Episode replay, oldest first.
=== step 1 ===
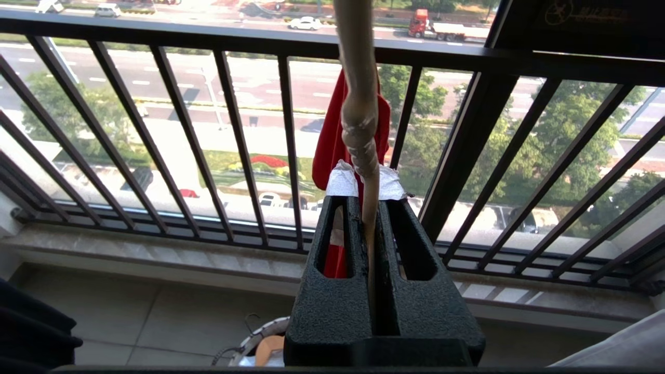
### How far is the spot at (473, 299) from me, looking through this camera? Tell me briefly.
I'd say 1149mm.

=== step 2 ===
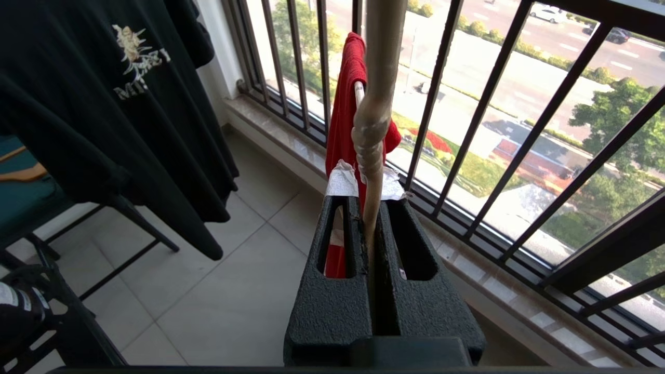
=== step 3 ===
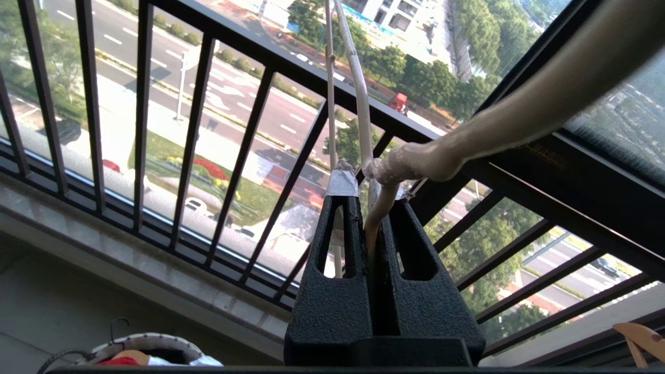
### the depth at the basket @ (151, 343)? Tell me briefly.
Depth: 895mm.

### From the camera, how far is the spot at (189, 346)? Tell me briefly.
About 933mm.

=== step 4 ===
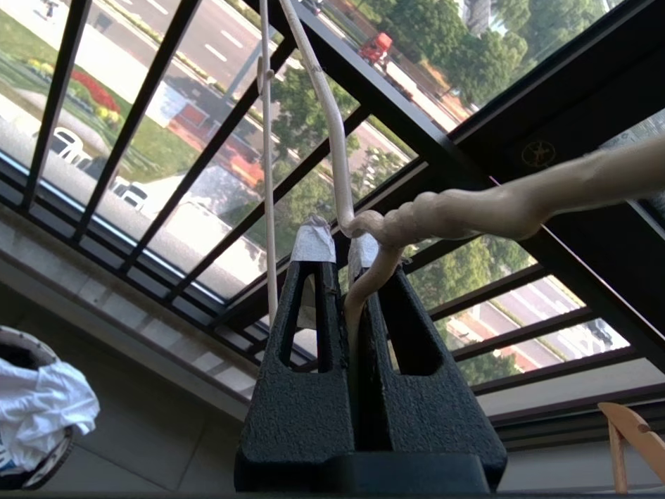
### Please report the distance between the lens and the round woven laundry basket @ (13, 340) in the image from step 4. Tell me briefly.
Roughly 868mm from the viewpoint.

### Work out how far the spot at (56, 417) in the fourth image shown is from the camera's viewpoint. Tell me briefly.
It's about 841mm away.

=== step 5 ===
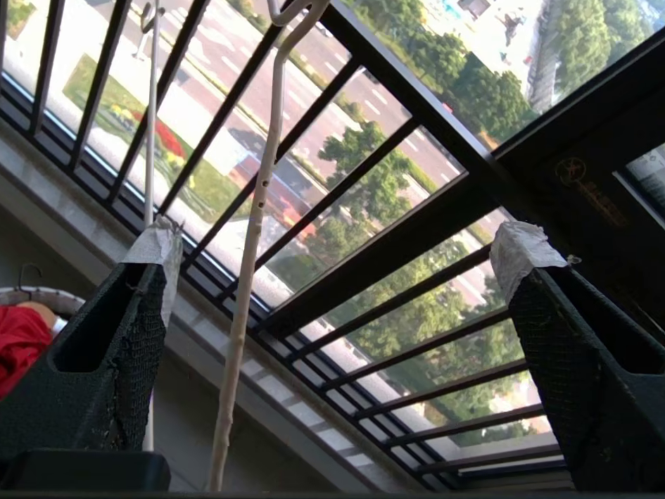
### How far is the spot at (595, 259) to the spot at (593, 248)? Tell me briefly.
My estimate is 21mm.

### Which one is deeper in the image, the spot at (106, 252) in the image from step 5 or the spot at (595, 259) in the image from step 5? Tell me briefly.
Farther: the spot at (106, 252) in the image from step 5

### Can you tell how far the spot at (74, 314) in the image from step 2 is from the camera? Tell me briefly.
I'd say 410mm.

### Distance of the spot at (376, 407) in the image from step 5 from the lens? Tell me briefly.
It's 1261mm away.

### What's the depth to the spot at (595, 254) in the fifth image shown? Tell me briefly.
The camera is 713mm from the spot at (595, 254) in the fifth image shown.

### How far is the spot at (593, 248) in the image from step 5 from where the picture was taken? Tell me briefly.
709mm, roughly.

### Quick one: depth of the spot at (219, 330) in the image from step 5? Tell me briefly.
I'd estimate 1234mm.

